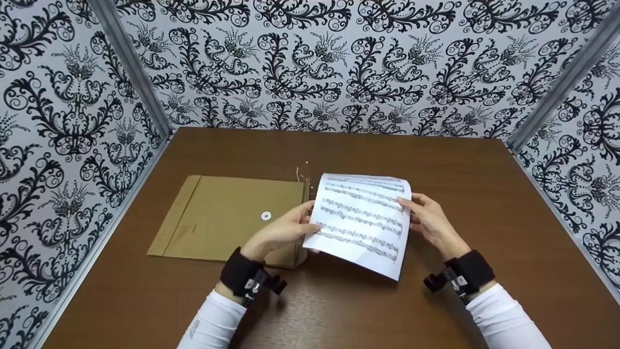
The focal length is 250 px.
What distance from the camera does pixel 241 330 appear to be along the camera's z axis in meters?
0.47

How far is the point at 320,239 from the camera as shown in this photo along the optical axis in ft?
1.58

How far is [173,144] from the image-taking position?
2.691ft

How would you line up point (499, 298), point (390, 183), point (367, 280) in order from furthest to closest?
point (390, 183) → point (367, 280) → point (499, 298)

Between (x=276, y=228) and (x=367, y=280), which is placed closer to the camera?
(x=276, y=228)

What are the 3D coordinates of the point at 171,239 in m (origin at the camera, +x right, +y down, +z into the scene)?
(-0.317, 0.155, 0.586)

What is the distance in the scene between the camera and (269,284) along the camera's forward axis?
44.4 cm

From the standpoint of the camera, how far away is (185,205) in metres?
0.65

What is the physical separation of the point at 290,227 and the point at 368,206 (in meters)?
0.18

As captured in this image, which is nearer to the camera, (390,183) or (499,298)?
(499,298)

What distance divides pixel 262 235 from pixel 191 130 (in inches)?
23.71

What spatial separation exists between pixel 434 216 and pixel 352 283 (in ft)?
0.72

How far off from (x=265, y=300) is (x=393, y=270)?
0.26m

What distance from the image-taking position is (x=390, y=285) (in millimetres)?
526

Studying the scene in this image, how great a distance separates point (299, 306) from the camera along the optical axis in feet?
1.64

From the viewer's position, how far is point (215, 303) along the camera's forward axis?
392 mm

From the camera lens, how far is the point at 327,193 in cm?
53.7

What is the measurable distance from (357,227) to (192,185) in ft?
1.51

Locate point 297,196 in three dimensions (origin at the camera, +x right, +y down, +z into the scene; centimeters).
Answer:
(-2.8, 6.5, 67.2)

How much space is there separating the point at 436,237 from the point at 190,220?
551mm

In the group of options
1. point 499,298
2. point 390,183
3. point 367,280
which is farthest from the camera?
point 390,183

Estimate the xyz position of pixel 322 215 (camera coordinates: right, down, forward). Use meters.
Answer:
(0.029, 0.087, 0.512)
